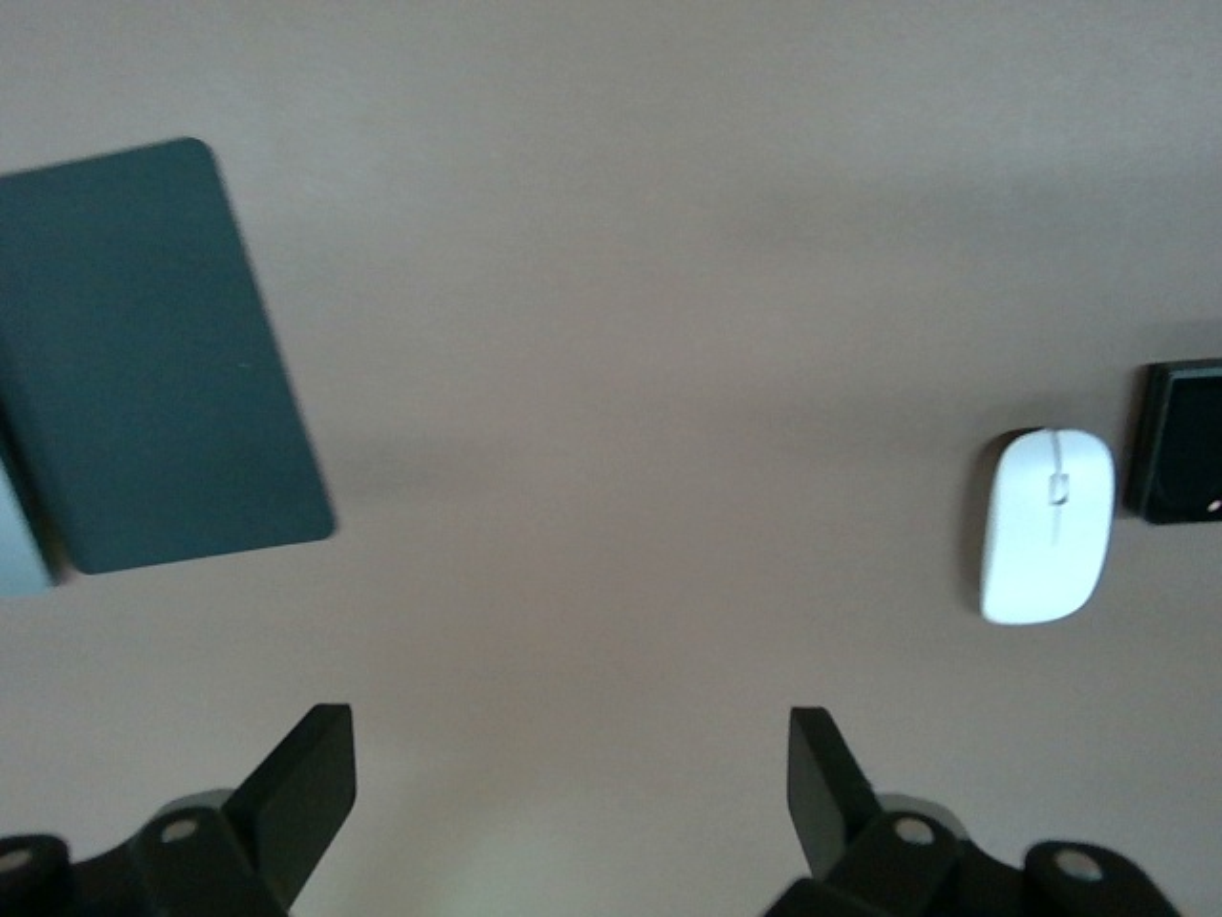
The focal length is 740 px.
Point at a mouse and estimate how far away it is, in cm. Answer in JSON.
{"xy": [1054, 482], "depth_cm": 36.5}
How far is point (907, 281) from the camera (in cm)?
35.4
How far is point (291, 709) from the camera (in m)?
0.454
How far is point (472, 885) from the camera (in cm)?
50.4
